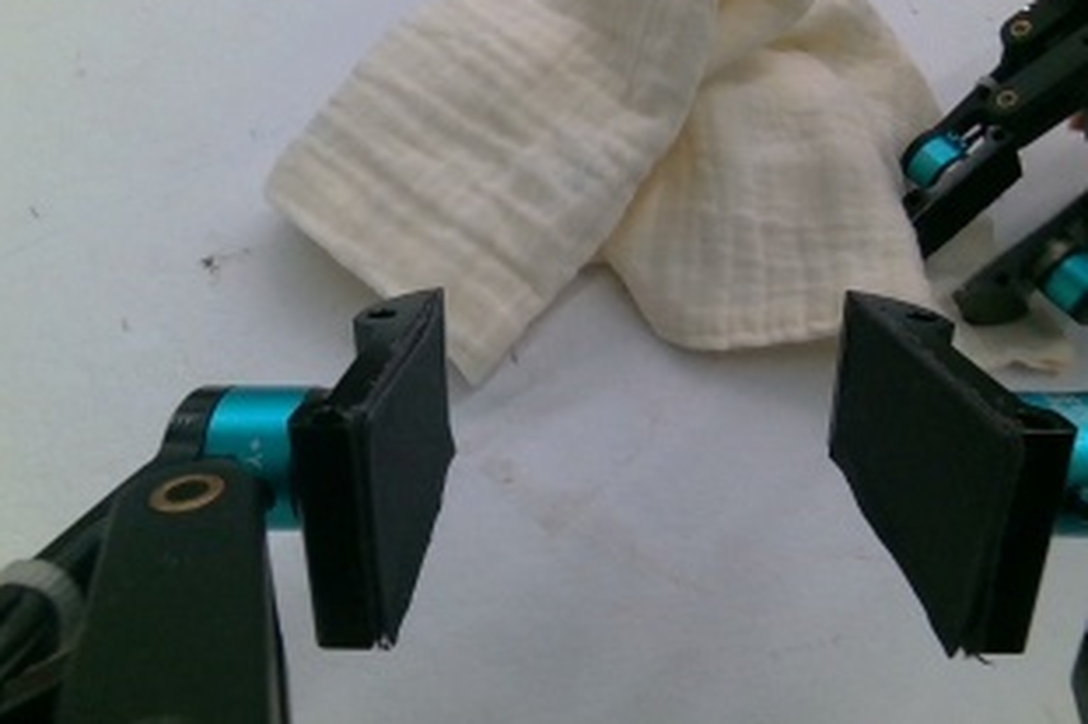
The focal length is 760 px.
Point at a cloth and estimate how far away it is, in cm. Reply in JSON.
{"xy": [645, 110], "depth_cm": 19.0}
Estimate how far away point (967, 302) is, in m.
0.211
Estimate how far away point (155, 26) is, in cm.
28.2
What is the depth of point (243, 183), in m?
0.229
